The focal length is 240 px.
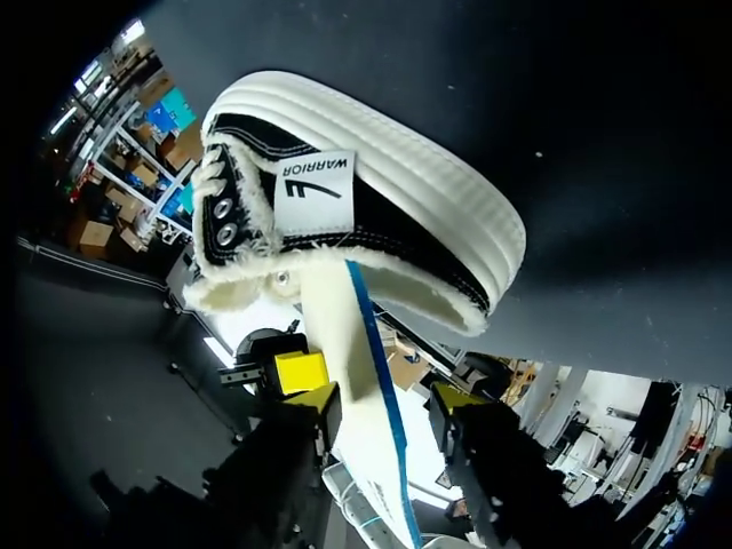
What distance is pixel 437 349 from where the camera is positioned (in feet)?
4.214

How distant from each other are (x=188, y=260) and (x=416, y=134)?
389.3 centimetres

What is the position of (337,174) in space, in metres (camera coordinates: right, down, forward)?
(-0.017, -0.046, 0.086)

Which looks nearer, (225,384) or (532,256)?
(532,256)

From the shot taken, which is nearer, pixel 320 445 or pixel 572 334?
pixel 320 445

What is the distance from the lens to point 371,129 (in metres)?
0.088

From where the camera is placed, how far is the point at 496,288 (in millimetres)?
94

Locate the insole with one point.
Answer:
(364, 383)

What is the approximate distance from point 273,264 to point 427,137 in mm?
82

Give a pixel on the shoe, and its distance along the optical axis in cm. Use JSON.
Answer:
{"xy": [378, 170], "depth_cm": 8.6}

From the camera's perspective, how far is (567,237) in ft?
0.244

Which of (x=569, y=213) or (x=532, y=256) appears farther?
(x=532, y=256)

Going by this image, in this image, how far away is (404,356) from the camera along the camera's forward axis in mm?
1760

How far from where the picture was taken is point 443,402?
0.082 m

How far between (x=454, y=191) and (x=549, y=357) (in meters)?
0.182

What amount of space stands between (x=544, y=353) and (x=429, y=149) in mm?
194

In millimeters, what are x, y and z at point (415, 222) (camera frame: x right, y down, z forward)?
(13, -26, 87)

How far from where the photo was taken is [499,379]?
214.3 cm

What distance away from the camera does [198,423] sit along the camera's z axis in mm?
2146
